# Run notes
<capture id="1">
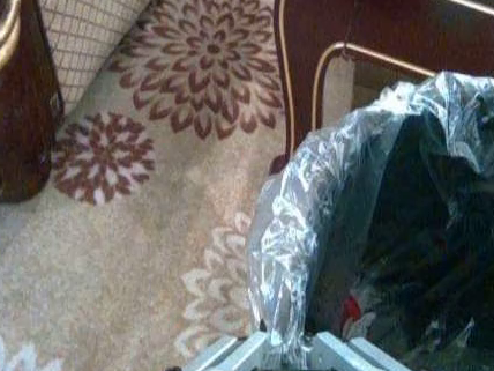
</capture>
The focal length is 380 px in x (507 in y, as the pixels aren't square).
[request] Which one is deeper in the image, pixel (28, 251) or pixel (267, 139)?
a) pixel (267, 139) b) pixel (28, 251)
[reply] a) pixel (267, 139)
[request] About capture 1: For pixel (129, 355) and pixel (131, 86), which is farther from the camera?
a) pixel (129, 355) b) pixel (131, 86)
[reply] b) pixel (131, 86)
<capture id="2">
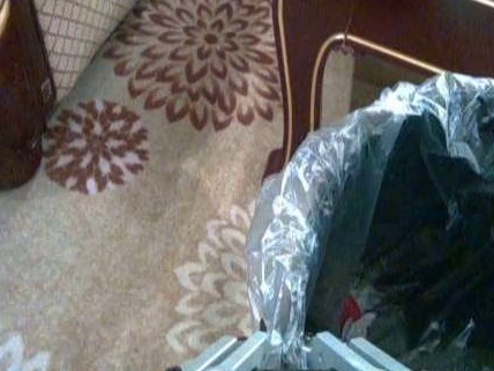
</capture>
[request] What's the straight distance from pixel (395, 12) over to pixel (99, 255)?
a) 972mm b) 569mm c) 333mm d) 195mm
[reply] b) 569mm
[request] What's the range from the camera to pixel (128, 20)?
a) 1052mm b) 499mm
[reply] a) 1052mm
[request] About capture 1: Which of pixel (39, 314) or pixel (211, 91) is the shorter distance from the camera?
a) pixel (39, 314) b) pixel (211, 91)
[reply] a) pixel (39, 314)
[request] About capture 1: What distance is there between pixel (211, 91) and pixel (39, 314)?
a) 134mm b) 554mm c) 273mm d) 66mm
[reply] b) 554mm
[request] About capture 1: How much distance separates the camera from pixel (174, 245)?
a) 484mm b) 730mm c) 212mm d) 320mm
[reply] b) 730mm
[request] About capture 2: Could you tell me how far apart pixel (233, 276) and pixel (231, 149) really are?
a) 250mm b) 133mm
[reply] a) 250mm
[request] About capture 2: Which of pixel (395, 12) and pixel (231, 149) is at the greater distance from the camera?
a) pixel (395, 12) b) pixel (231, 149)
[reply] b) pixel (231, 149)
